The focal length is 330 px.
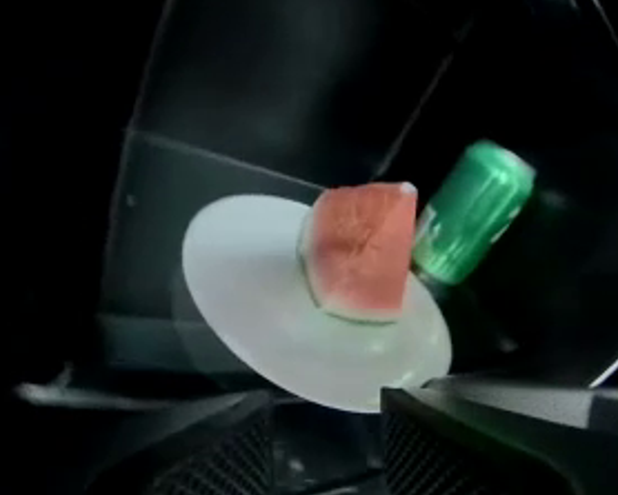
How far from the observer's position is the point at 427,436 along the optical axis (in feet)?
0.250

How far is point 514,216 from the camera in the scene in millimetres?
233

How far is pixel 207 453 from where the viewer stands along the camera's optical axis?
6.5 centimetres

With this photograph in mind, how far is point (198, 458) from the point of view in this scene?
0.062 metres

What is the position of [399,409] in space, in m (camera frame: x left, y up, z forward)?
(-0.026, -0.048, 0.092)

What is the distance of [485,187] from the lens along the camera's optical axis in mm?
225

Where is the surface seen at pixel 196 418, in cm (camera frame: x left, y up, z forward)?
(2.7, -4.2, 7.6)

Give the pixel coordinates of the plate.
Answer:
(252,307)

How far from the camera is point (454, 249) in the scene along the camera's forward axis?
25.0 centimetres

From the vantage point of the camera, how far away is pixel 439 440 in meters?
0.071

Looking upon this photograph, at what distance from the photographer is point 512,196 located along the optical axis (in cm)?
22.1

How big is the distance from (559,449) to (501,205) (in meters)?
0.215
